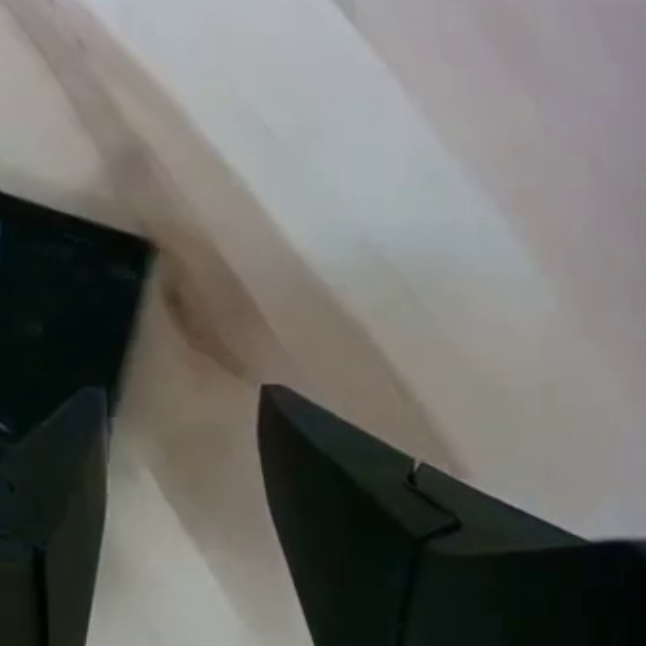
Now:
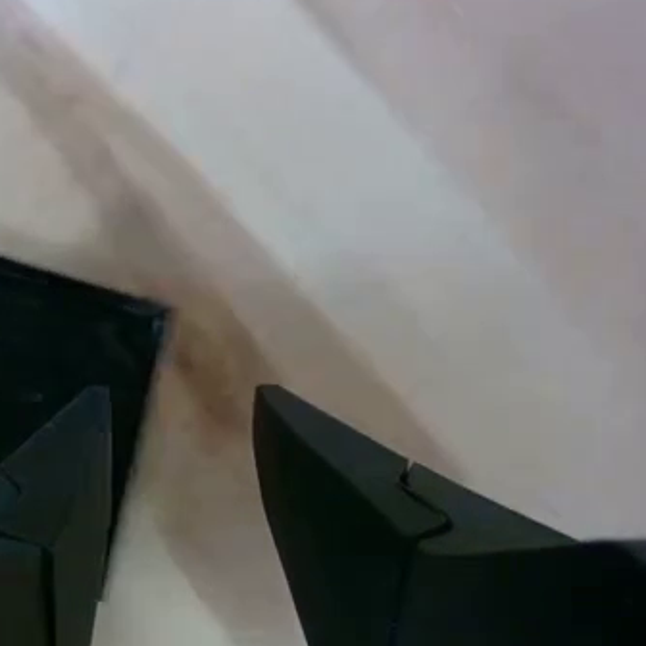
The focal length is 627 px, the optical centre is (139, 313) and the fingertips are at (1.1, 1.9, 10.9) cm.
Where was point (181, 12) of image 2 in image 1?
out of view
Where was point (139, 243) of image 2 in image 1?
[139, 189]
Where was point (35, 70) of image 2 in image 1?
[50, 23]
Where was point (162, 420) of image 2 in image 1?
[149, 349]
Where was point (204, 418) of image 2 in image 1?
[191, 353]
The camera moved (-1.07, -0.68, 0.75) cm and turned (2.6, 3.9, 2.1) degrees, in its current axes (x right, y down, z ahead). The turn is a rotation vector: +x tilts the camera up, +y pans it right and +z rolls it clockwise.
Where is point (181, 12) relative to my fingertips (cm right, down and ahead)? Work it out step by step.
In image 1: out of view, so can't triangulate
Depth ≈ 12.4 cm
Right of the camera = (x - centre x) · depth / focal length = (181 - 139) · 12.4 / 627 = 0.8 cm
Down from the camera = (y - centre y) · depth / focal length = (12 - 313) · 12.4 / 627 = -6.0 cm
Offset = (right, down, depth) - fingertips = (0.8, -6.0, 12.4) - (1.1, 1.9, 10.9) = (-0.3, -7.9, 1.5) cm
Between the fingers? no
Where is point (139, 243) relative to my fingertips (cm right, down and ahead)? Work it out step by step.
In image 1: (139, 189)
Lens distortion: small
Corrected for the turn = (139, 189) rotated by (-2.6, -3.9, -2.1) degrees = (92, 219)
Parallax in x = 92 - 139 = -47 px
Pixels from centre = 92 - 139 = -47 px
Depth = (focal length · move right - pixels from centre · move ahead) / parallax = (627 · (-1.07) - (-47) · 0.75) / (-47) = (-670.89 - (-35.25)) / (-47) = -635.64 / (-47) = 13.5 cm
Right of the camera = (x - centre x) · depth / focal length = (139 - 139) · 13.5 / 627 = 0.0 cm
Down from the camera = (y - centre y) · depth / focal length = (243 - 313) · 13.5 / 627 = -1.5 cm
Offset = (right, down, depth) - fingertips = (0.0, -1.5, 13.5) - (1.1, 1.9, 10.9) = (-1.1, -3.4, 2.6) cm
Between the fingers? no
